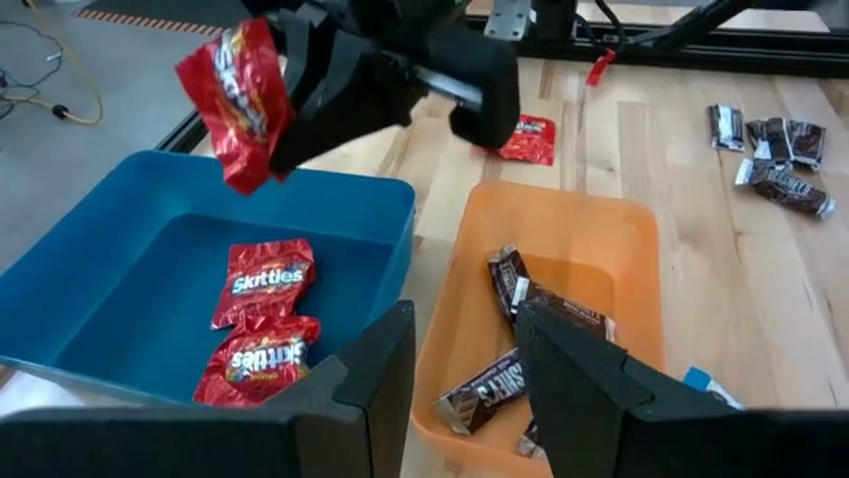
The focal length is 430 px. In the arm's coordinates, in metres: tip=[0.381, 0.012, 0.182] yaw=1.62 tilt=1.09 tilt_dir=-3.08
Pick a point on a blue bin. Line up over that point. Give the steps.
Blue bin: pixel (121, 252)
Spot straight below the gripper: below the image
Gap right in the image ≈ -0.275 m
Gap up in the image ≈ 0.177 m
Image right, in the arm's axes = (cos(yaw), sin(yaw)) = (cos(1.62), sin(1.62)) = (-0.049, 0.999)
Image up, in the arm's axes = (-sin(yaw), cos(yaw)) = (-0.999, -0.049)
Move = gap right × image right + gap up × image up = -0.275 × (-0.049, 0.999) + 0.177 × (-0.999, -0.049) = (-0.163, -0.283) m
Goal = tip + move = (0.381, 0.012) + (-0.163, -0.283) = (0.218, -0.271) m
Distance to move = √((-0.163)² + (-0.283)²) = 0.327 m
Already lined up (within 0.02 m)? 0.327 ≥ 0.02, so no
